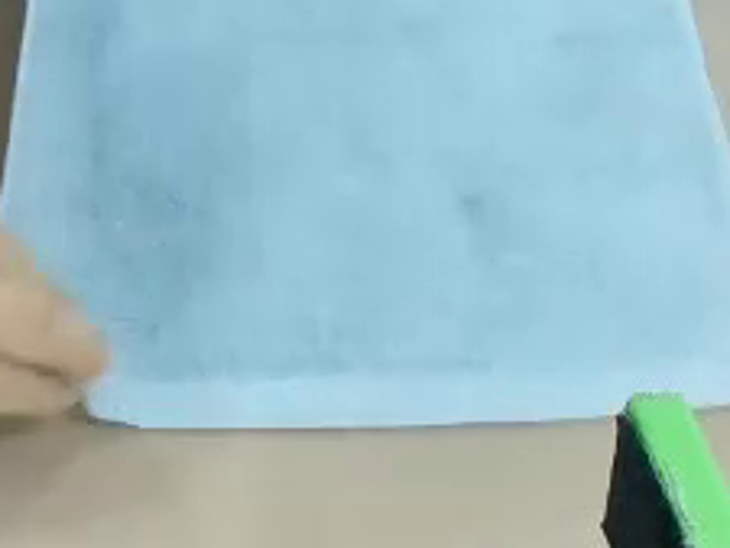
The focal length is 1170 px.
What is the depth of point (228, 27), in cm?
51.2
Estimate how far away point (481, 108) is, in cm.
50.1
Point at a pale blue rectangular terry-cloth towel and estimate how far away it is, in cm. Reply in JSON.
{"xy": [371, 147], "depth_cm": 48.3}
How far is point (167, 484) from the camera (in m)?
0.393
